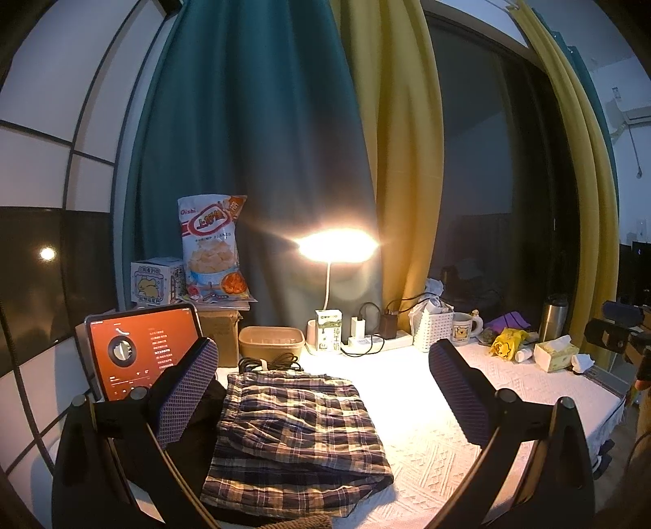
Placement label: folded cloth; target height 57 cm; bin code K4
Prompt: From this vantage point, how far off is the lit desk lamp at (335, 246) in centimetres? Number only.
Response: 57.6

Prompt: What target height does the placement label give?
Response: 57 cm

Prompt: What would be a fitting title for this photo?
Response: Lamplit Table by the Window

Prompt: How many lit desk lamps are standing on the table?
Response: There is one lit desk lamp.

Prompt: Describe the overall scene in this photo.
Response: A table by a curtained window is lit by a small lamp, with folded plaid fabric lying on a white cloth. Around it are a device with an orange screen, a snack bag, a mug, a tissue box and various small items. Two dark gripper fingers reach in from the bottom of the view.

Prompt: the depth at the spot at pixel (142, 123) in centimetres? Number only.
Response: 39.7

Prompt: From the camera's point of view, is the tablet at (142, 349) or the spot at pixel (444, 231) farther away?
Response: spot at pixel (444, 231)

Prompt: At what distance from the camera does the white textured tablecloth at (427, 439) appear in centimetres? Number only.
Response: 33.3

